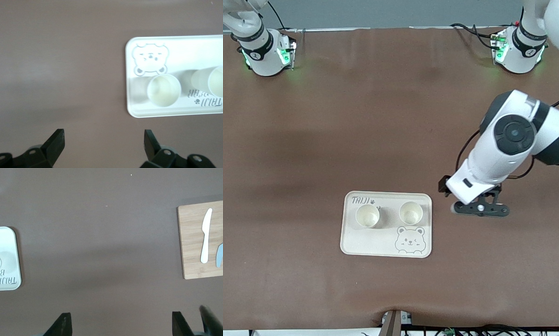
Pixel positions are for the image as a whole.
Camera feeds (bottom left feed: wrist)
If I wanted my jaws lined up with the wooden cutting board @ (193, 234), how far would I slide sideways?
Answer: Right by 8 inches
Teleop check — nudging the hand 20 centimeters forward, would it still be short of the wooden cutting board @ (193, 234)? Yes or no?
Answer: Yes
